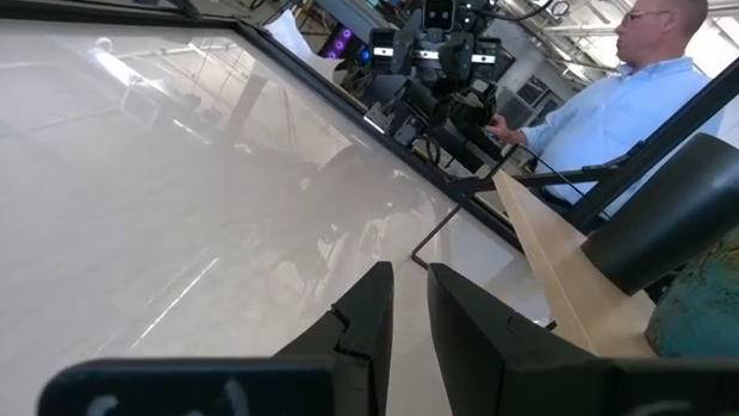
* **distance camera to the point at (497, 66) (cm):** 56
* **camera depth of the point at (656, 275) (cm):** 33
* **the point at (64, 76) observed depth (cm):** 33
* **camera depth of the point at (703, 273) (cm):** 23
* **farther one between the point at (507, 368) and the point at (348, 95):** point at (348, 95)
* **the point at (454, 205) depth (cm):** 73
